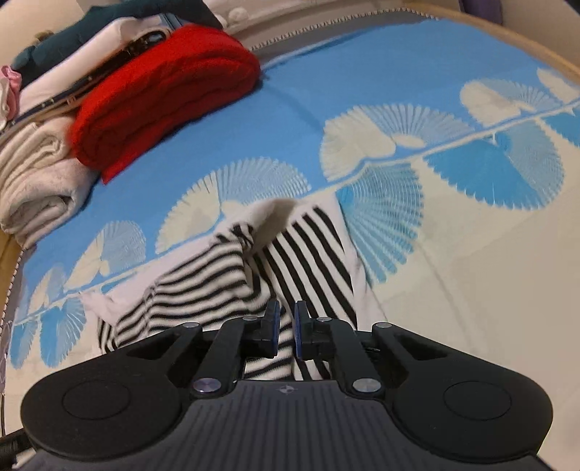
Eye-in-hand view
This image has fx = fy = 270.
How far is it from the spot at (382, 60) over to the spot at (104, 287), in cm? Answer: 80.5 cm
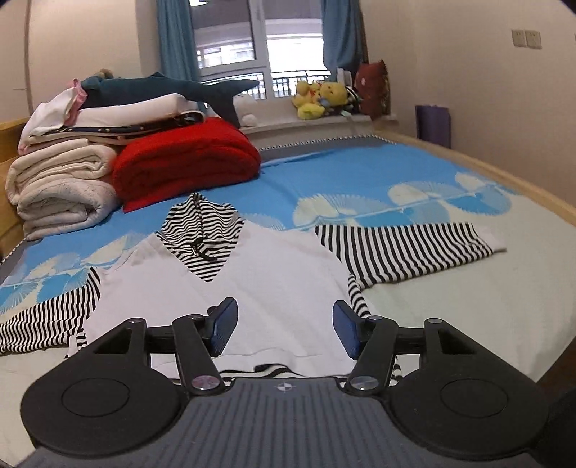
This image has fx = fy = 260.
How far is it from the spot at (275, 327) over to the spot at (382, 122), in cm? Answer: 154.4 cm
